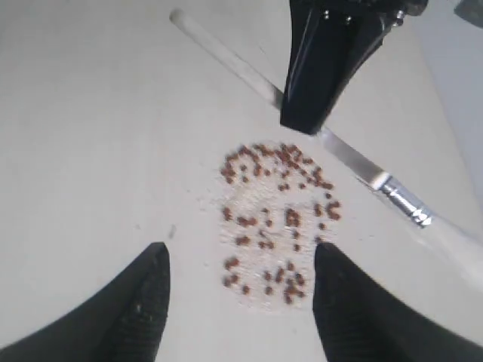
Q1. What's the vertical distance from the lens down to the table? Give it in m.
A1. approximately 0.334 m

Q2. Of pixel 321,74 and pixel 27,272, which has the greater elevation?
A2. pixel 321,74

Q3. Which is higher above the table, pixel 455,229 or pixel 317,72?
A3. pixel 317,72

